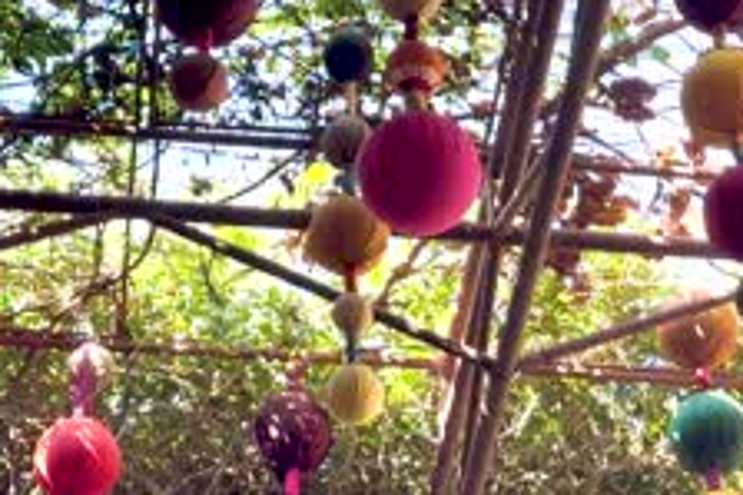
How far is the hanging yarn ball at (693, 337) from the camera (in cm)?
229.1
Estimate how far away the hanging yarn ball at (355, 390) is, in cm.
202.1
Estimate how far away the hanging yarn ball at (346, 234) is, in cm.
186.5
